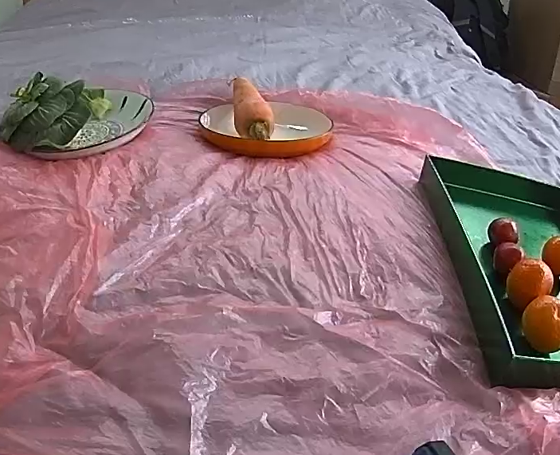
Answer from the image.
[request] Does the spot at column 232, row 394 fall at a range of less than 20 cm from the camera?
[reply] No
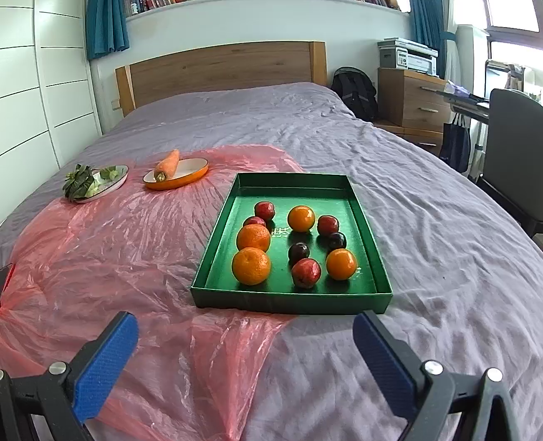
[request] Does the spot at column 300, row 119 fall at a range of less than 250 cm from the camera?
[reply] Yes
